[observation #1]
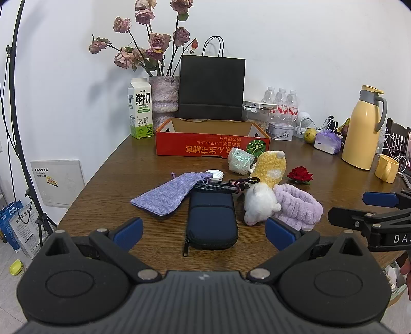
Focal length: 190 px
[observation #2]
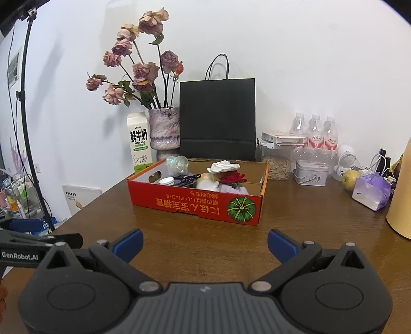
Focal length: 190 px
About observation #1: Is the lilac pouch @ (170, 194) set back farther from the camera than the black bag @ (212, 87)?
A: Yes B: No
B: No
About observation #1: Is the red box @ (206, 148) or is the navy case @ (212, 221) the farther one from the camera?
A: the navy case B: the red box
B: the red box
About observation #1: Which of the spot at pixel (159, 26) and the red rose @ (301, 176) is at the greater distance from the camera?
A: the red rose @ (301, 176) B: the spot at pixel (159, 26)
B: the spot at pixel (159, 26)
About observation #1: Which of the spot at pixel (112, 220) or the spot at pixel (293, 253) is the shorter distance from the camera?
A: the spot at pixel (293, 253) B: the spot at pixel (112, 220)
A: the spot at pixel (293, 253)
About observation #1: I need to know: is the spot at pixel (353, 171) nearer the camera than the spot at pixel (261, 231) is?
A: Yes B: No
B: No
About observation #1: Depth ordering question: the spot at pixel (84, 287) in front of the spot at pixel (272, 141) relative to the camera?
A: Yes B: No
A: Yes
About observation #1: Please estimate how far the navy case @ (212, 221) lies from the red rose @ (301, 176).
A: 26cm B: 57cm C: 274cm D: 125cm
A: 26cm
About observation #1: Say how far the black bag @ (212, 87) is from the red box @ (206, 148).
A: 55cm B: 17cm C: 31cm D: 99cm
C: 31cm
